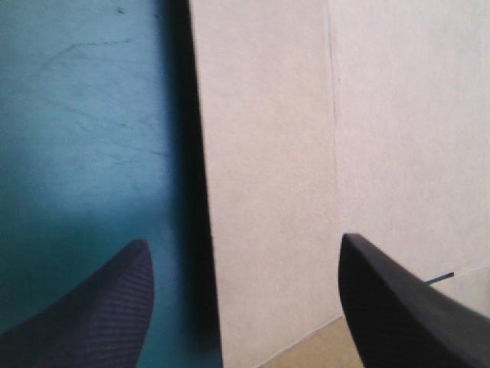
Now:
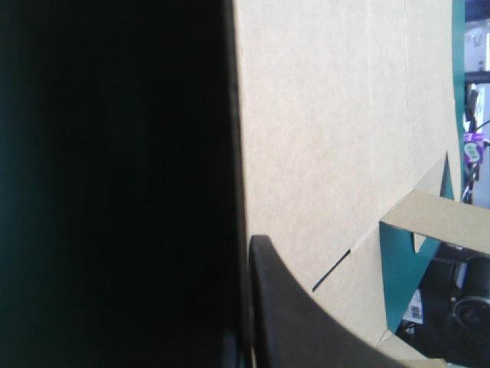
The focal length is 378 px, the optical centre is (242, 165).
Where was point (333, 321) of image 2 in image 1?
on the gripper
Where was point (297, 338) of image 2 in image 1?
on the gripper
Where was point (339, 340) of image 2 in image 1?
on the gripper
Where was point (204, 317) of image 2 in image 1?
on the gripper
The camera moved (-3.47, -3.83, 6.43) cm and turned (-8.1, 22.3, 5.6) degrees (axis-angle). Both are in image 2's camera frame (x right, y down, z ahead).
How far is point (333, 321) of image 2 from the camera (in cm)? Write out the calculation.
In image 1: it moves with the camera, so can't triangulate
Depth by eye: about 7.2 cm
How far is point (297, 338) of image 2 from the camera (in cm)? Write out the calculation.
In image 1: it moves with the camera, so can't triangulate
Depth by eye: about 6.6 cm
